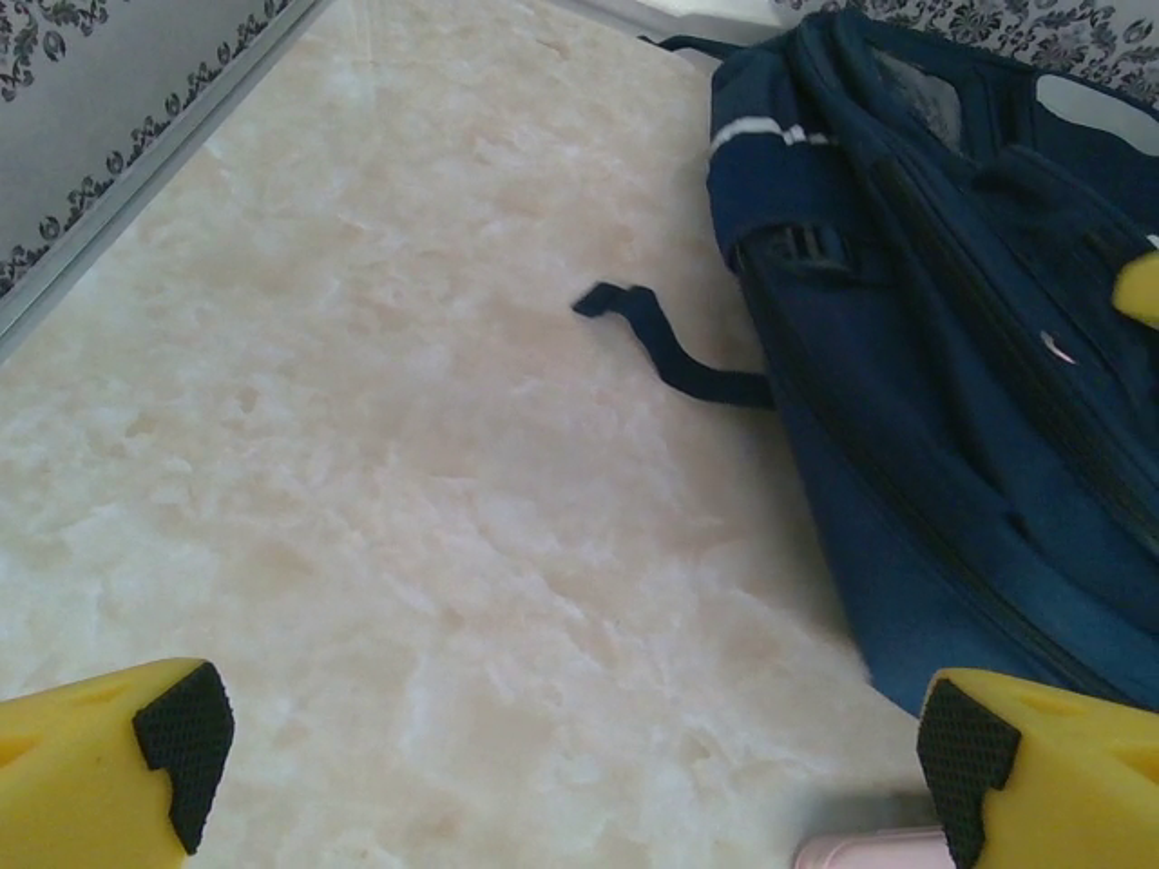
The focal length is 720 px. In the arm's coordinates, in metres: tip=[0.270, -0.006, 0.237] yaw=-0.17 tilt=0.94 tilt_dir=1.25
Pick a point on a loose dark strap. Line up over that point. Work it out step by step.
Loose dark strap: at (681, 353)
Spot straight below the gripper: (457, 768)
Offset right in the picture ≈ 0.107 m
Offset up in the picture ≈ 0.210 m
Picture right, in the arm's axes = (cos(yaw), sin(yaw)) = (cos(-0.17), sin(-0.17)) = (0.986, -0.169)
Picture up, in the arm's axes = (-sin(yaw), cos(yaw)) = (0.169, 0.986)
Move = offset right * picture right + offset up * picture up = 0.107 * (0.986, -0.169) + 0.210 * (0.169, 0.986) = (0.141, 0.189) m
New position = tip + move = (0.270, -0.006) + (0.141, 0.189) = (0.411, 0.183) m
Length of the move = sqrt(0.141^2 + 0.189^2) = 0.236 m
Lined up before moving (within 0.02 m)? 0.236 >= 0.02, so no
